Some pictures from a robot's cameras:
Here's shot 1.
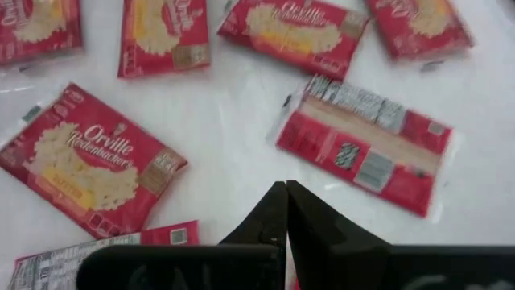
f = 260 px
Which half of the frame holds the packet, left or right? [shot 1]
left

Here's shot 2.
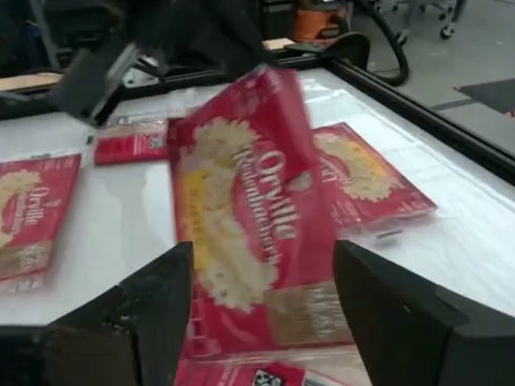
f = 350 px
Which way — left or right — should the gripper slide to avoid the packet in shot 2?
left

